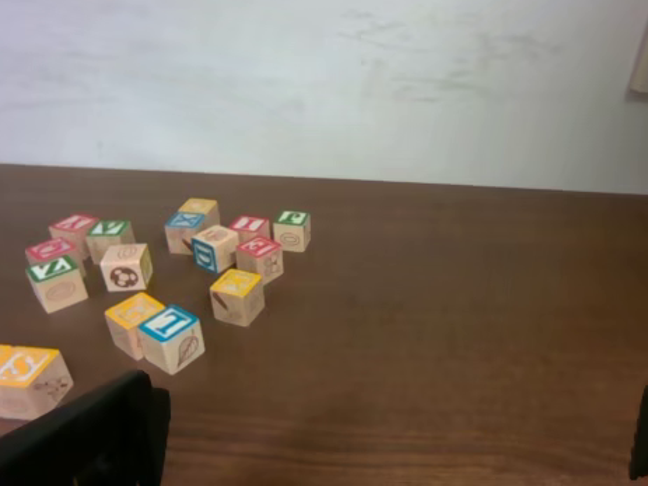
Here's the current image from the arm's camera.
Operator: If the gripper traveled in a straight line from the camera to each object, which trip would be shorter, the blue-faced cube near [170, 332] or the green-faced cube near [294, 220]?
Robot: The blue-faced cube
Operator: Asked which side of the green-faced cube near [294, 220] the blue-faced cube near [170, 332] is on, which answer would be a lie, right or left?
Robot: Right
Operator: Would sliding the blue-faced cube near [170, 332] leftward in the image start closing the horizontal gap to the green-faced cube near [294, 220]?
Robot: No
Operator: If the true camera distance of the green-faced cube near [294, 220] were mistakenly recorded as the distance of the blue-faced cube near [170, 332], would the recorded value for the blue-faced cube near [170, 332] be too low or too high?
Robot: Too high
